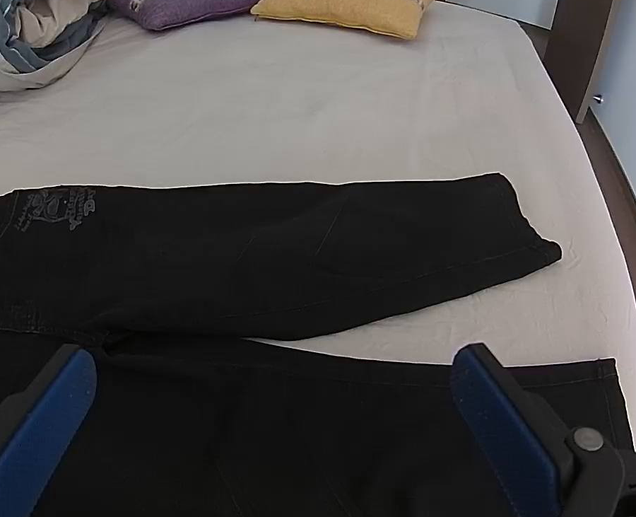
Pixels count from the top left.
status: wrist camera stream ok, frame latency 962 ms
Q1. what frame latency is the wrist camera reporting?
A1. The wrist camera reports a frame latency of 962 ms.

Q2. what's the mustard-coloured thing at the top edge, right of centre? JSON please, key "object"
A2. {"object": "cushion"}

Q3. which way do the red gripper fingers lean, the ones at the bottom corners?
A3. The gripper fingers are blue, not red, and they lean in opposite directions, with the left one's tip toward the right and the right one's tip toward the left.

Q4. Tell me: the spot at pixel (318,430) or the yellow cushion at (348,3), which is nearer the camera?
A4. Depth-wise, of the spot at pixel (318,430) and the yellow cushion at (348,3), the nearer is the spot at pixel (318,430).

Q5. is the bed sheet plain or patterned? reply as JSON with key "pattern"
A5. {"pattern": "plain"}

